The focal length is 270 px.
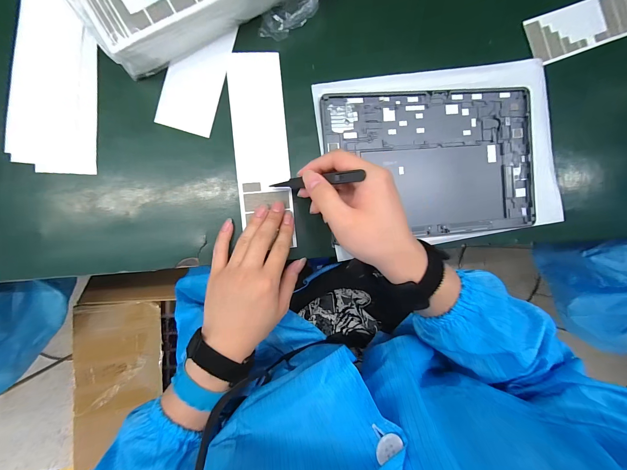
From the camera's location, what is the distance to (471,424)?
20.2 centimetres

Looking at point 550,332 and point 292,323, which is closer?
point 550,332

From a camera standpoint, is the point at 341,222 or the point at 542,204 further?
the point at 542,204

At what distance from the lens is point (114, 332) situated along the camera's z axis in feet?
2.336

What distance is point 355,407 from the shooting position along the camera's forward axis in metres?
0.202

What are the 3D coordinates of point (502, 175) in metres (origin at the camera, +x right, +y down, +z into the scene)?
(0.233, -0.074, 0.332)

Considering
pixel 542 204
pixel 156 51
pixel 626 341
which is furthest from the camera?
pixel 626 341

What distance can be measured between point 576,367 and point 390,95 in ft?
1.151

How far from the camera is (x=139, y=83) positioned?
0.282 meters

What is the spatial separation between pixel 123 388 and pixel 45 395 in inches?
19.21

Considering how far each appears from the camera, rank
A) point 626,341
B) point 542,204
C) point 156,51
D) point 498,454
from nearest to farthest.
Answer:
1. point 498,454
2. point 156,51
3. point 542,204
4. point 626,341

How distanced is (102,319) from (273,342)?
0.587 m

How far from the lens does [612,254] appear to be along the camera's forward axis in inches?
22.64

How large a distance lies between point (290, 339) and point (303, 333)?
0.020 m

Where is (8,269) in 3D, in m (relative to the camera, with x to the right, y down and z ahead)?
(-0.312, 0.036, 0.275)

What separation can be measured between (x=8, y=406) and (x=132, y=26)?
1353 millimetres

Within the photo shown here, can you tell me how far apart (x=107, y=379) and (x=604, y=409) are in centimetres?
94.9

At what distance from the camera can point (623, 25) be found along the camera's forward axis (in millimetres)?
350

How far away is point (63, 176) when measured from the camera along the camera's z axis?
0.276 meters

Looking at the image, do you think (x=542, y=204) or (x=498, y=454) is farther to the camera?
(x=542, y=204)

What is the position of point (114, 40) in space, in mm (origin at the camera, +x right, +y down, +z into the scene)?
(-172, -168, 232)

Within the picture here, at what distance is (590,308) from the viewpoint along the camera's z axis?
25.01 inches

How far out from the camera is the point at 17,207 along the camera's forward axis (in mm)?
272
